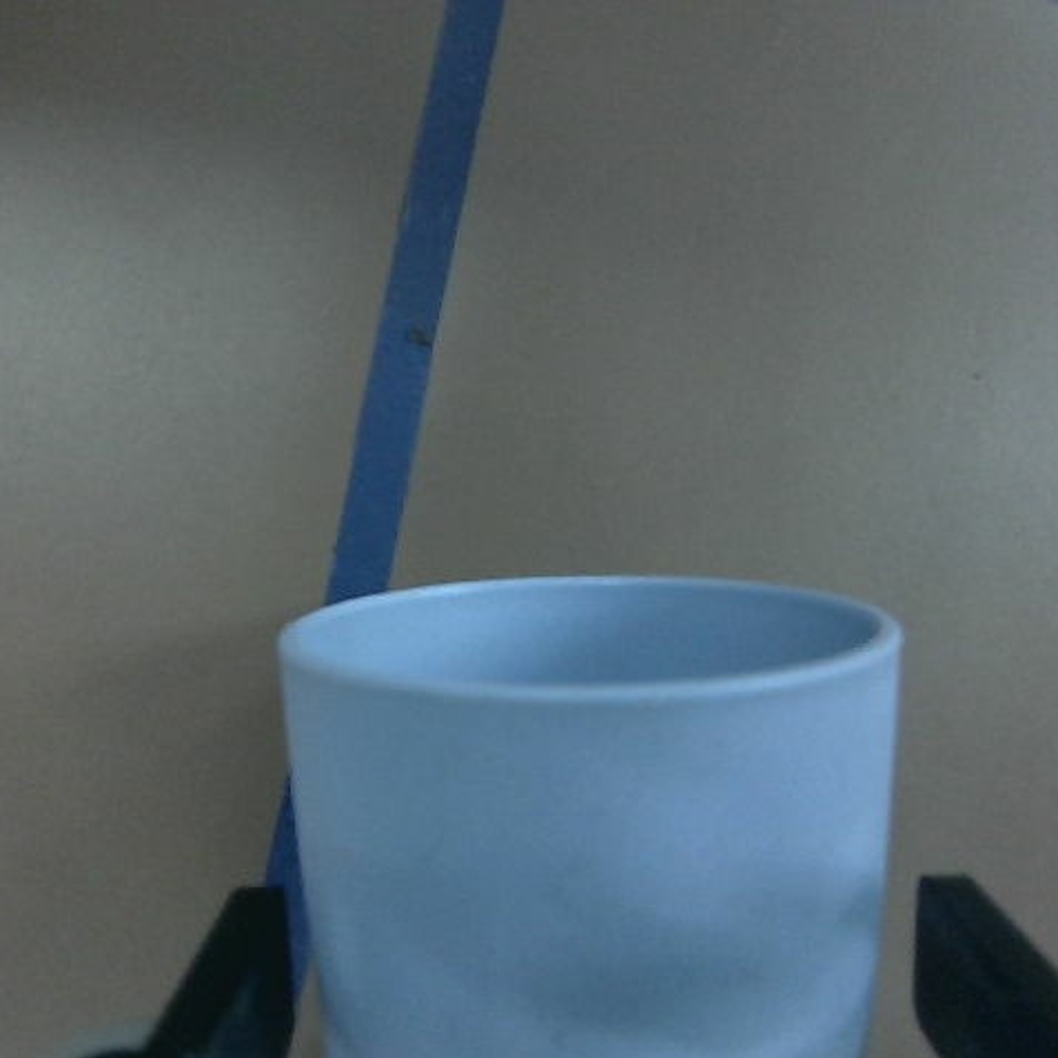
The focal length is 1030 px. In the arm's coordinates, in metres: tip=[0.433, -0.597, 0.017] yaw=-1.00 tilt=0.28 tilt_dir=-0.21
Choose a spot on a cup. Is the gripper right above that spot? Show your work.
Cup: pixel (595, 821)
Spot straight below the gripper: (595, 906)
Offset right in the image ≈ -0.013 m
Offset up in the image ≈ 0.023 m
Image right, in the arm's axes = (cos(yaw), sin(yaw)) = (cos(-1.00), sin(-1.00)) = (0.540, -0.841)
Image up, in the arm's axes = (-sin(yaw), cos(yaw)) = (0.841, 0.540)
Move = offset right · image right + offset up · image up = -0.013 · (0.540, -0.841) + 0.023 · (0.841, 0.540) = (0.012, 0.023) m
New position = tip + move = (0.433, -0.597) + (0.012, 0.023) = (0.445, -0.574) m
Length of the move = √(0.012² + 0.023²) = 0.026 m
Lined up (within 0.02 m)? 0.026 ≥ 0.02, so no
